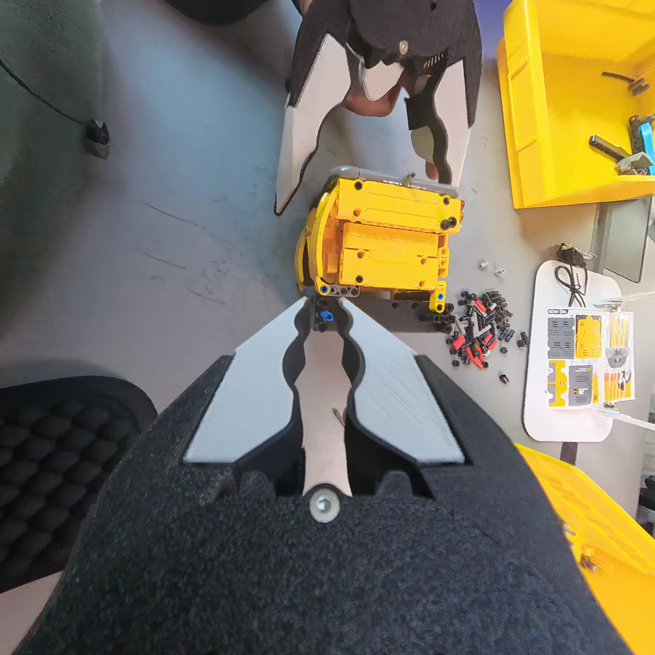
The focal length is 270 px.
Prompt: Give me the depth of the spot at pixel column 83, row 279. I need it in cm.
Response: 20.3cm

Prompt: In this picture, how far from the camera is the spot at pixel column 466, row 58? I need it in cm.
Response: 17.9cm

Prompt: From the viewpoint of this shot, is the spot at pixel column 248, row 223 under 10cm away? (yes/no)
Response: No

Prompt: Of the spot at pixel column 306, row 108 and the spot at pixel column 76, row 203, which has the smaller depth?
Response: The spot at pixel column 306, row 108

Prompt: Is the camera more than 46cm away from the spot at pixel column 535, row 82? (yes/no)
Response: No

